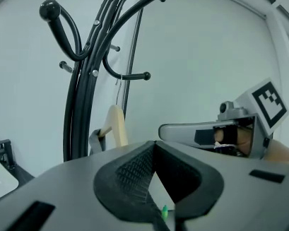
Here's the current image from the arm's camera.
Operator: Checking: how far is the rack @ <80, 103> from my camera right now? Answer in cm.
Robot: Roughly 17.6 centimeters
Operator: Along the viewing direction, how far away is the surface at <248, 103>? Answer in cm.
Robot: Roughly 10.5 centimeters
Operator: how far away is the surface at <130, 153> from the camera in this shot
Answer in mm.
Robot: Roughly 88 millimeters
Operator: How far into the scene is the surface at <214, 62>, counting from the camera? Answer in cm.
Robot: Roughly 57.4 centimeters
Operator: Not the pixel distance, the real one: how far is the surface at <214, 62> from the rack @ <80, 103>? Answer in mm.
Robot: Roughly 785 millimeters
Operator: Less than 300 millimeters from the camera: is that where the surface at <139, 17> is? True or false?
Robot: False
